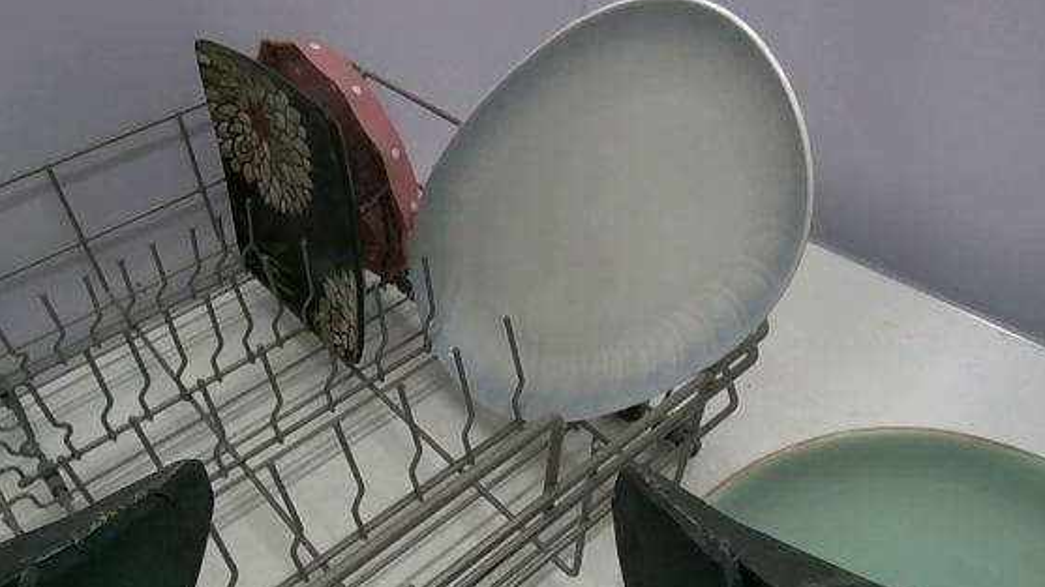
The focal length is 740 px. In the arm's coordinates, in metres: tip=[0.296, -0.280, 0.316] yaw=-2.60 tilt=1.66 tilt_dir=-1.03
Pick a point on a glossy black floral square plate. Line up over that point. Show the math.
Glossy black floral square plate: pixel (284, 156)
Where the gripper would land: below the image
Offset right in the image ≈ -0.110 m
Offset up in the image ≈ 0.385 m
Image right, in the arm's axes = (cos(yaw), sin(yaw)) = (cos(-2.60), sin(-2.60)) = (-0.857, -0.516)
Image up, in the arm's axes = (-sin(yaw), cos(yaw)) = (0.516, -0.857)
Move = offset right × image right + offset up × image up = -0.110 × (-0.857, -0.516) + 0.385 × (0.516, -0.857) = (0.293, -0.273) m
Target = tip + move = (0.296, -0.280) + (0.293, -0.273) = (0.589, -0.553) m
Distance to move = √(0.293² + (-0.273)²) = 0.400 m
Lined up before moving (within 0.02 m)? 0.400 ≥ 0.02, so no
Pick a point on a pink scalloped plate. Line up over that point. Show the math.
Pink scalloped plate: pixel (318, 70)
Where the gripper would land: below the image
Offset right in the image ≈ -0.079 m
Offset up in the image ≈ 0.396 m
Image right, in the arm's axes = (cos(yaw), sin(yaw)) = (cos(-2.60), sin(-2.60)) = (-0.857, -0.516)
Image up, in the arm's axes = (-sin(yaw), cos(yaw)) = (0.516, -0.857)
Move = offset right × image right + offset up × image up = -0.079 × (-0.857, -0.516) + 0.396 × (0.516, -0.857) = (0.272, -0.299) m
Target = tip + move = (0.296, -0.280) + (0.272, -0.299) = (0.568, -0.579) m
Distance to move = √(0.272² + (-0.299)²) = 0.404 m
Lined up before moving (within 0.02 m)? 0.404 ≥ 0.02, so no
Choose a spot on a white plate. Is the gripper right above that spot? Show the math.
White plate: pixel (618, 203)
Where the gripper would land: below the image
Offset right in the image ≈ 0.097 m
Offset up in the image ≈ 0.265 m
Image right, in the arm's axes = (cos(yaw), sin(yaw)) = (cos(-2.60), sin(-2.60)) = (-0.857, -0.516)
Image up, in the arm's axes = (-sin(yaw), cos(yaw)) = (0.516, -0.857)
Move = offset right × image right + offset up × image up = 0.097 × (-0.857, -0.516) + 0.265 × (0.516, -0.857) = (0.054, -0.277) m
Target = tip + move = (0.296, -0.280) + (0.054, -0.277) = (0.350, -0.557) m
Distance to move = √(0.054² + (-0.277)²) = 0.282 m
Lined up (within 0.02 m)? 0.282 ≥ 0.02, so no
